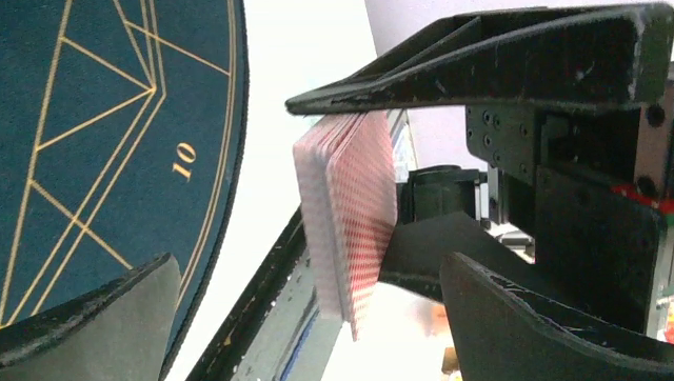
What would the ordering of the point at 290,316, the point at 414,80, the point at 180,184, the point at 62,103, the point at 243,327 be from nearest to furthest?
the point at 414,80, the point at 62,103, the point at 180,184, the point at 243,327, the point at 290,316

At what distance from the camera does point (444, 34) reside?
185 mm

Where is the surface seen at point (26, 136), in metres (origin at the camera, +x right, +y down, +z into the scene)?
(-0.139, -0.024, 0.195)

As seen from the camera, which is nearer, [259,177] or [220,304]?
[220,304]

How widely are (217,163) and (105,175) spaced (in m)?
0.094

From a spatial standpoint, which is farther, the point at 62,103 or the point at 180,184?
the point at 180,184

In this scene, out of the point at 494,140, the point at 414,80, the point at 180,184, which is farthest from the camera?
the point at 180,184

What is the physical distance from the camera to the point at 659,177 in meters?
0.125

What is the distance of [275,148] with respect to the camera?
0.401 m

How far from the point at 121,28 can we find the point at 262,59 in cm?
15.3

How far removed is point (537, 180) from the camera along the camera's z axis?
0.165 m

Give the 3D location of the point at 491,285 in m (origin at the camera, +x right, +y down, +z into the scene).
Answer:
(0.037, 0.023, 0.109)

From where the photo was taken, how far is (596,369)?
2.67 inches

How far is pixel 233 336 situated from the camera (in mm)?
335

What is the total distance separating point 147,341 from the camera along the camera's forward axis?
0.115 metres

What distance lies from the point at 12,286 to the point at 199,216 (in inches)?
4.91

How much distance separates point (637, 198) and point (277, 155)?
0.308 meters

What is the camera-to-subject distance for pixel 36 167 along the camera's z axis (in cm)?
19.8

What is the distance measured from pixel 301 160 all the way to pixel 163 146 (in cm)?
17.0

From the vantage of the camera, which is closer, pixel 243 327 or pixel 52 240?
pixel 52 240

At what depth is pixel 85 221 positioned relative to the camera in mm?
219

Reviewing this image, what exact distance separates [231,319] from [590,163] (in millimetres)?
262

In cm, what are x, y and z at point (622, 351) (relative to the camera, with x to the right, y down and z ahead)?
(4.4, 2.5, 7.1)
